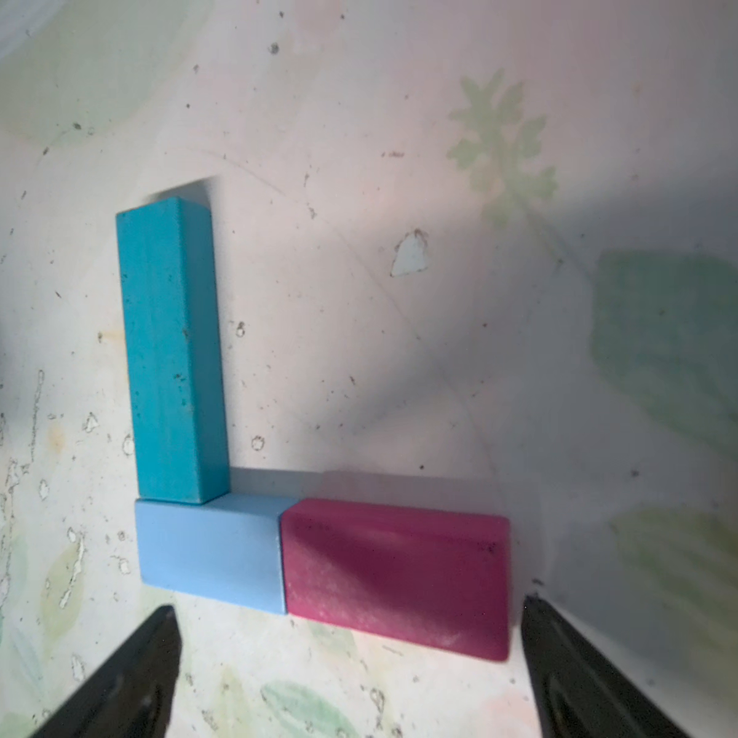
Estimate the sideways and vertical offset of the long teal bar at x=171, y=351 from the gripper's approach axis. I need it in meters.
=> In the end effector's frame, pointing the fingers straight at the long teal bar at x=171, y=351 calls for a shift of 0.056 meters to the left and 0.037 meters up.
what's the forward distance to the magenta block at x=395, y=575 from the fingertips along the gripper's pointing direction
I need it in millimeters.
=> About 10 millimeters, forward only.
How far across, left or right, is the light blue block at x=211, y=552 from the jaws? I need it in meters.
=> It comes to 0.043 meters to the left.
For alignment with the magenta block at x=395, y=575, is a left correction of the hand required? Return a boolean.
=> false
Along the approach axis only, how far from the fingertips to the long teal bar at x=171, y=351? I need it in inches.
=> 2.2 inches or so.
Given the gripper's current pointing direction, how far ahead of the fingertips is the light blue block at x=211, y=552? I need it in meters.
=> Around 0.030 meters forward.
